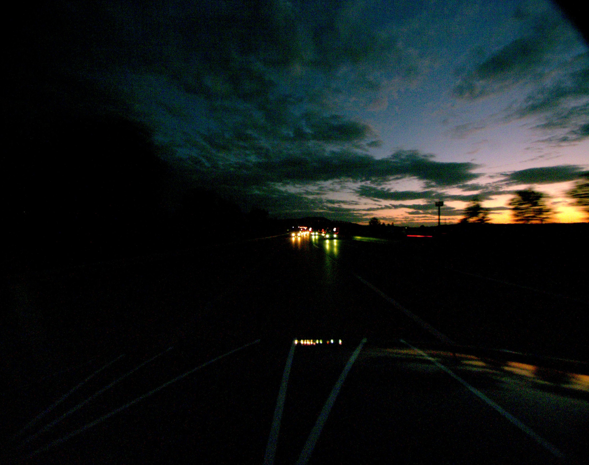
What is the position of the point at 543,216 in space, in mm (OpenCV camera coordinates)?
(33722, -2533, 28106)

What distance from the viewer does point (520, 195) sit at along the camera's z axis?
2904cm

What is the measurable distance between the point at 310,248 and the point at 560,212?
1374 inches

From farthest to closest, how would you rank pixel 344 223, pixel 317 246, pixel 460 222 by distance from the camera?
pixel 344 223, pixel 460 222, pixel 317 246

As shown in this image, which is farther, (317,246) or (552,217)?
(552,217)

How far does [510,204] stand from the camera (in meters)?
30.7

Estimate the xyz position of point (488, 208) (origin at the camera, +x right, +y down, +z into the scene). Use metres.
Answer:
(34.66, -4.78, 37.14)

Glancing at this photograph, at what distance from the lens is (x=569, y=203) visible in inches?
949

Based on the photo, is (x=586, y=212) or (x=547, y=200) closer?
(x=586, y=212)

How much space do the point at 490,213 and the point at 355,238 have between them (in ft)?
83.7

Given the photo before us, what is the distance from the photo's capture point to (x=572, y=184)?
24368 mm

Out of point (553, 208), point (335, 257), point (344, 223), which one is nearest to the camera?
point (335, 257)

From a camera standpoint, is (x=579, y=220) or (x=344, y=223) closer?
(x=579, y=220)

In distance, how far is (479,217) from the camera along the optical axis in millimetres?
38955

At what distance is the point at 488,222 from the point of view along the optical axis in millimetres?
35285

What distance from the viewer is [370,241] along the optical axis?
27708mm

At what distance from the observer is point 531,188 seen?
2901 cm

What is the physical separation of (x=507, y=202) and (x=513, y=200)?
1.11 meters

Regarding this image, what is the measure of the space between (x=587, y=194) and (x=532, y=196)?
505 centimetres

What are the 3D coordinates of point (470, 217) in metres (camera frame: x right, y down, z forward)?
(32.47, -3.23, 38.41)

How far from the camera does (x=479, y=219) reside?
38575mm

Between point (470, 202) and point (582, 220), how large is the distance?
1531 cm

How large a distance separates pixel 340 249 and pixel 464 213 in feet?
117
